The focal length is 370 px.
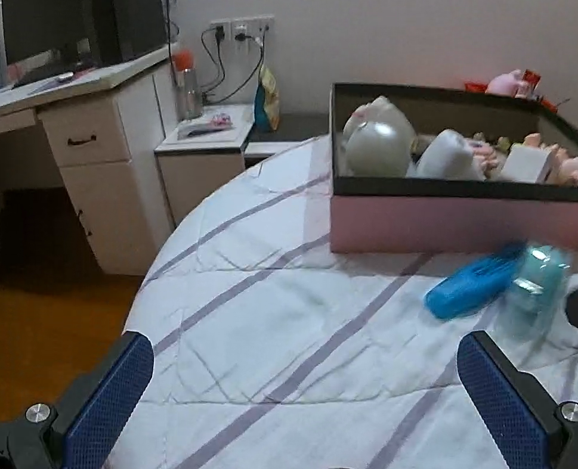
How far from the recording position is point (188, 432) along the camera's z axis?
5.98 inches

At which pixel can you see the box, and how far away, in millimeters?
(478, 220), 229 millimeters

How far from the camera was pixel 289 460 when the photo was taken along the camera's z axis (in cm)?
14.0

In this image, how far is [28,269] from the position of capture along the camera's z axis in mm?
1339

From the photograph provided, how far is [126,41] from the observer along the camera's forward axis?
0.96 meters

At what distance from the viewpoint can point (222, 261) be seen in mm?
248

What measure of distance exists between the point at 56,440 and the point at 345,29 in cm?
138.4

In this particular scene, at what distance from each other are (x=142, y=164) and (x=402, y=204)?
39.49 inches

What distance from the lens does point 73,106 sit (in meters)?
0.87

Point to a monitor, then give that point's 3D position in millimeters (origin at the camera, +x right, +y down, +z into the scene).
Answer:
(42, 14), at (-989, -863, 1014)

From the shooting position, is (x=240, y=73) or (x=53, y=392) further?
(x=240, y=73)

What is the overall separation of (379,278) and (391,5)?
1244 mm

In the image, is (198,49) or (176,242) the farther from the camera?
(198,49)

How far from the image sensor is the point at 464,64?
1.18 meters

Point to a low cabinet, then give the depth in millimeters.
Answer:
[204,133], 1158 millimeters

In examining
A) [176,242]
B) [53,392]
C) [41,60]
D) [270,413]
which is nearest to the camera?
[270,413]

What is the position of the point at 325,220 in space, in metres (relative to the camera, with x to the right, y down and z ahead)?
(0.028, -0.011, 0.283)

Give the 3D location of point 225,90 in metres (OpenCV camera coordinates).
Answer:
(-0.249, -0.557, 1.341)

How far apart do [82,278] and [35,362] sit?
1.363 feet

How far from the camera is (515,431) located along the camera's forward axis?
0.217ft
